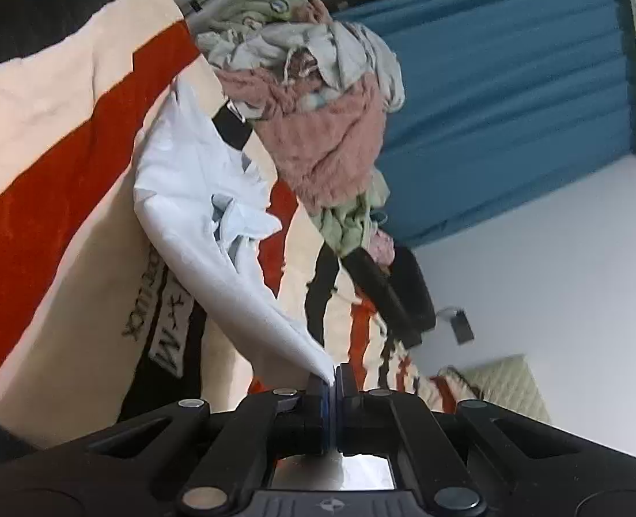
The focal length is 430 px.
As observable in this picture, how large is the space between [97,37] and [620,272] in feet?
7.21

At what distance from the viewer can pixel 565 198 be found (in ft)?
7.08

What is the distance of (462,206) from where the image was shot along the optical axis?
2302 mm

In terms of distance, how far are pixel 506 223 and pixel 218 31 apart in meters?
1.78

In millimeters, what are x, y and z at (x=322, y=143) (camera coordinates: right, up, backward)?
(13, 377, -1384)

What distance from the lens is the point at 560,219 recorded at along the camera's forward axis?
82.29 inches

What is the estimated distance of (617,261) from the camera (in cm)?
176.4

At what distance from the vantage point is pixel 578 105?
188.7cm

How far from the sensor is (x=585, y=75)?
1770 millimetres

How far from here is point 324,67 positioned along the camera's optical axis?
1.35m

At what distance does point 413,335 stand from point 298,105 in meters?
1.16

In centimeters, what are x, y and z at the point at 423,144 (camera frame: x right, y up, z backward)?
(51.5, 56.6, -203.5)

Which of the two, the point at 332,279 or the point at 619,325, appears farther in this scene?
the point at 619,325

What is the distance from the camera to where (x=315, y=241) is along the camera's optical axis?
39.23 inches

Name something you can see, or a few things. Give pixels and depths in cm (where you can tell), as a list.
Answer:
- bed blanket (17, 139): 29.8 cm
- blue curtain (511, 81): 181.4 cm
- white garment (190, 191)

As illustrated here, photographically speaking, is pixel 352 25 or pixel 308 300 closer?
pixel 308 300

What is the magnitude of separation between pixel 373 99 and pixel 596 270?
4.519 ft

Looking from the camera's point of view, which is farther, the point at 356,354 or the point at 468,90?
the point at 468,90
